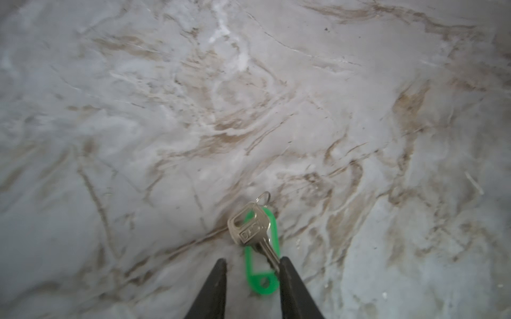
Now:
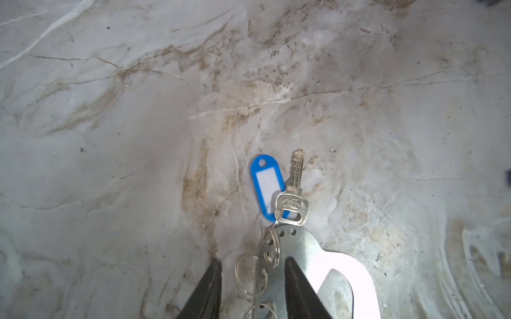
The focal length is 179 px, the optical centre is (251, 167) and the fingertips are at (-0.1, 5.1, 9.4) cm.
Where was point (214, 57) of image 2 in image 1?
[456, 39]
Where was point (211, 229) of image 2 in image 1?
[412, 137]
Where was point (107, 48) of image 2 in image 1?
out of view
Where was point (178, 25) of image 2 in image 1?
[434, 5]
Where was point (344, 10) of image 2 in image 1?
out of view
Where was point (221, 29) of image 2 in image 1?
[469, 26]
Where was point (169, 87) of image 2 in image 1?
[412, 34]
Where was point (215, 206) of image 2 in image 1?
[422, 125]
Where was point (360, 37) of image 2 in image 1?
out of view
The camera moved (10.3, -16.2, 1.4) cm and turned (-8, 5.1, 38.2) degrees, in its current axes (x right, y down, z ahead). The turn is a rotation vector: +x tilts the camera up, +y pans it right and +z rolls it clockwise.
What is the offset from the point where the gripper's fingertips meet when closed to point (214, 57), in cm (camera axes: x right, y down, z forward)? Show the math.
Match in image 1: (456, 39)
Lens distortion: small
Corrected for the turn = (456, 39) rotated by (8, -5.1, -38.2) degrees = (316, -100)
Shift in y = -100 - 57 = -157 px
Pixels from centre = -100 - 167 = -267 px
Depth = (focal length * move down - pixels from centre * move ahead) / shift = (179 * (-16.2) - (-267) * 1.4) / (-157) = (-2899.8 - (-373.8)) / (-157) = -2526 / (-157) = 16.1 cm
Right of the camera ≈ -3.4 cm
Down from the camera ≈ -9.3 cm
Offset = (right, down, depth) - fingertips = (-3.4, -9.3, 16.1) - (-0.1, 5.1, 9.4) = (-3.3, -14.4, 6.7) cm
Is that point where the fingertips would close? no
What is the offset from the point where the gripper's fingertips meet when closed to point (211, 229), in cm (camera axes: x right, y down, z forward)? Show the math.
Match in image 1: (412, 137)
Lens distortion: small
Corrected for the turn = (412, 137) rotated by (8, -5.1, -38.2) degrees = (336, 25)
Shift in y = 25 - 229 = -204 px
Pixels from centre = 25 - 167 = -142 px
Depth = (focal length * move down - pixels from centre * move ahead) / shift = (179 * (-16.2) - (-142) * 1.4) / (-204) = (-2899.8 - (-198.8)) / (-204) = -2701 / (-204) = 13.2 cm
Right of the camera ≈ -3.0 cm
Down from the camera ≈ 4.3 cm
Offset = (right, down, depth) - fingertips = (-3.0, 4.3, 13.2) - (-0.1, 5.1, 9.4) = (-2.9, -0.8, 3.8) cm
Is that point where the fingertips would close? no
